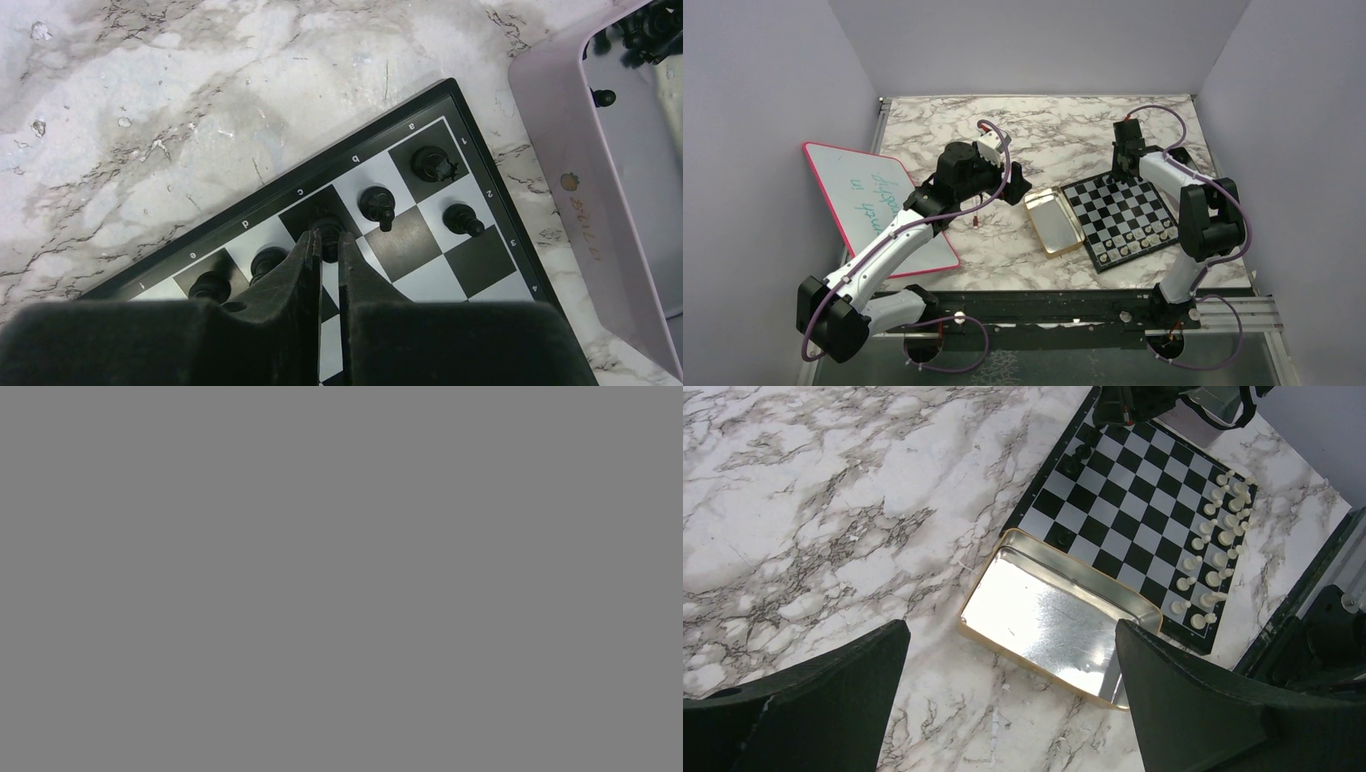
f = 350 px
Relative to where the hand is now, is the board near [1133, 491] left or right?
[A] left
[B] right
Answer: B
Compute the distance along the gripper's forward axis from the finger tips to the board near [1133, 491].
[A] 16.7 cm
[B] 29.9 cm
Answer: B
